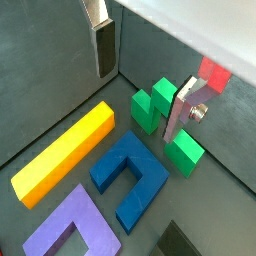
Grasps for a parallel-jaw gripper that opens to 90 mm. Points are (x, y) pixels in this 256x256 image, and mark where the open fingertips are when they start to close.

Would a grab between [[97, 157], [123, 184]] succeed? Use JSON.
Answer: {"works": true}

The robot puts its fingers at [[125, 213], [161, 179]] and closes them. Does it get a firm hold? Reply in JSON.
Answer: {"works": false, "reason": "too_narrow"}

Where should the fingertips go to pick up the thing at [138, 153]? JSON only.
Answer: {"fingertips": [[123, 182], [165, 209]]}

